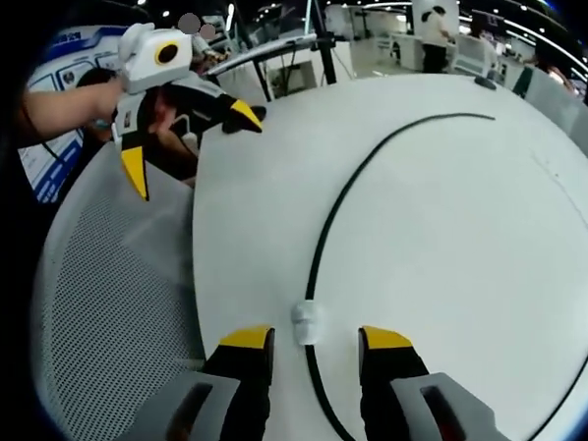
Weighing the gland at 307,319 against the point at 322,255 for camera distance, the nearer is the gland at 307,319.
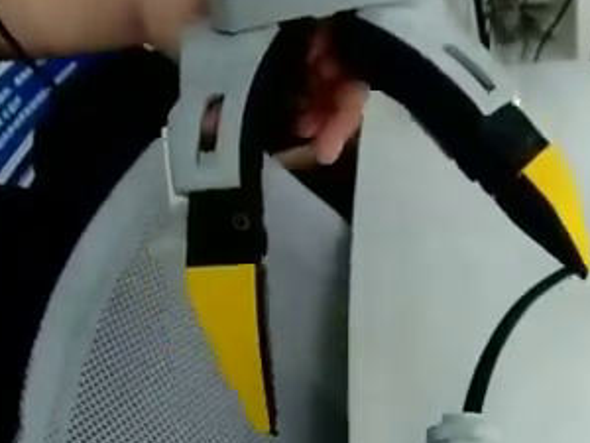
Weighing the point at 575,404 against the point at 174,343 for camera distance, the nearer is the point at 575,404.
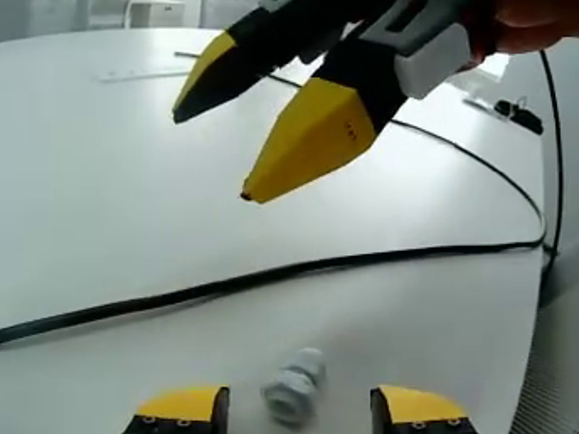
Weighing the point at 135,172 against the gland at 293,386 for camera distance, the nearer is the gland at 293,386.
